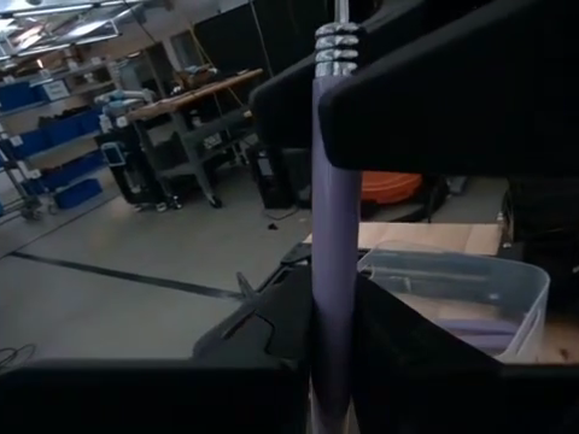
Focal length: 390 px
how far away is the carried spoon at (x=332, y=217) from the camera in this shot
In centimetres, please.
about 7.9 cm

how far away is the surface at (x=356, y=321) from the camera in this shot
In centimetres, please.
about 8.2 cm

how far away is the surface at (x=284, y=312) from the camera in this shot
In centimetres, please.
about 7.5 cm

